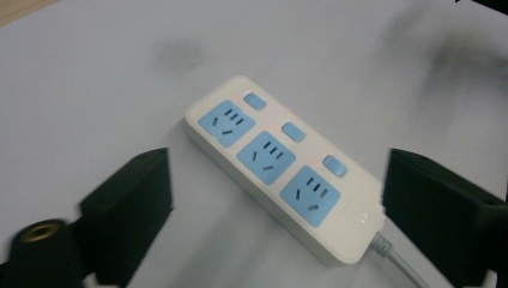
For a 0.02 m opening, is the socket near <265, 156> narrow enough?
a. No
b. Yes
a.
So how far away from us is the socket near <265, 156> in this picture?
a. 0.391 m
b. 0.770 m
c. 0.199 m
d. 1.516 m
c.
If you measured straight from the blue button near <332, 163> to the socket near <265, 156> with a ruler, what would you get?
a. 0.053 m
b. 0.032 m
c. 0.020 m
a.
